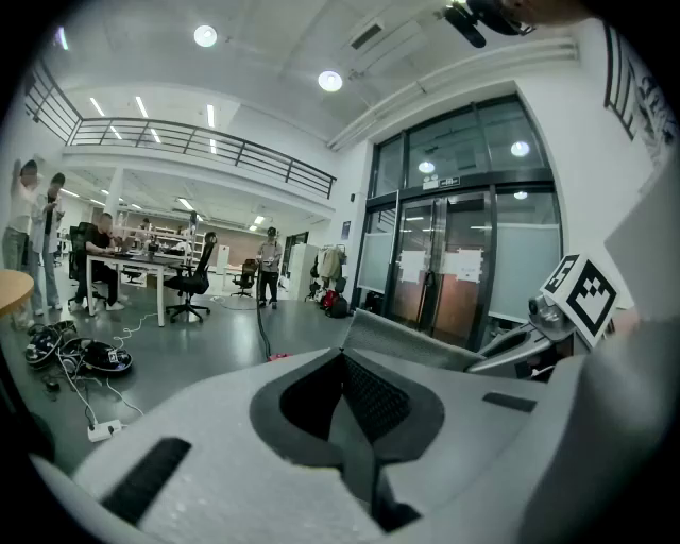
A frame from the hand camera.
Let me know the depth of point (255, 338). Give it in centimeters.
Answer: 175.8 cm
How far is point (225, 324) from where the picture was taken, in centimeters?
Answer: 189.7 cm
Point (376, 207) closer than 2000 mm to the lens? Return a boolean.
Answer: False
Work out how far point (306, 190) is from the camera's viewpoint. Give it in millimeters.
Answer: 3907 mm
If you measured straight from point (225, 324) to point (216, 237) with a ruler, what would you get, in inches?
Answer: 49.0 in
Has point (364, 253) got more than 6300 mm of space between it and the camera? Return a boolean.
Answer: False
